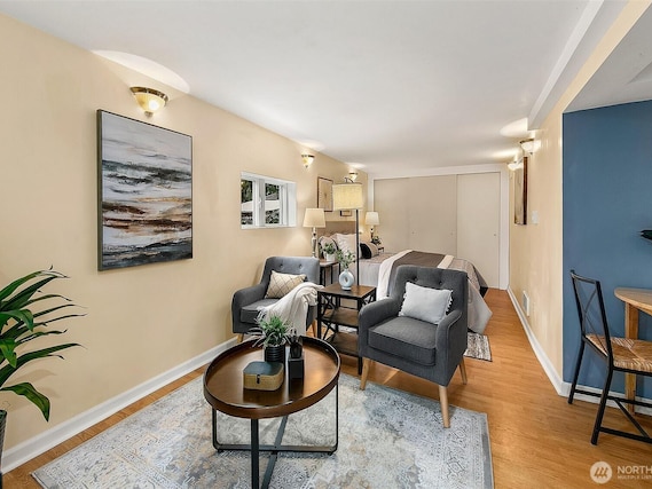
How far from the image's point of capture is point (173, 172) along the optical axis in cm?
248

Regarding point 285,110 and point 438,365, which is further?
point 285,110

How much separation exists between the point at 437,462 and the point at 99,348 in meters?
2.23

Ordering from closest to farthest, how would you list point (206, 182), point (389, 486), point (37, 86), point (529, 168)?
point (389, 486)
point (37, 86)
point (206, 182)
point (529, 168)

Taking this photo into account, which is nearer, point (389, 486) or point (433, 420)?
point (389, 486)

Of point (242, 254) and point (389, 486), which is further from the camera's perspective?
point (242, 254)

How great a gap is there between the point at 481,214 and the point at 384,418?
16.4 feet

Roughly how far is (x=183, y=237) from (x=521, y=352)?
11.1 ft

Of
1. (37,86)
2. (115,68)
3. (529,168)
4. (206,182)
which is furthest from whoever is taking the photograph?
(529,168)

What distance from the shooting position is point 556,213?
239cm

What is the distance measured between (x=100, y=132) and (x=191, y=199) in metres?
0.80

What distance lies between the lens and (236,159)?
317 cm

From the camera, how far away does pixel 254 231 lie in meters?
3.47

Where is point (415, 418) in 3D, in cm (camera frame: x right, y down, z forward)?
(59, 115, 201)

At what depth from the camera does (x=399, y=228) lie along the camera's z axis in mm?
6617

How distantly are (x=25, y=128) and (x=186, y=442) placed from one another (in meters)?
2.02

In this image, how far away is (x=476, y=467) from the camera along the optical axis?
1.60 metres

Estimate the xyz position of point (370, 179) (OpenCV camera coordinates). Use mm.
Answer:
(1011, -1479, 6849)

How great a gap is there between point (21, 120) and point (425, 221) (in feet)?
19.6

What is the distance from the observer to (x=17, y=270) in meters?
1.70

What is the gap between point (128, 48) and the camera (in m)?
1.96

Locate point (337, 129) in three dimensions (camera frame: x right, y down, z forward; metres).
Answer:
(0.14, -1.37, 3.63)

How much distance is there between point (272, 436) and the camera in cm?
185
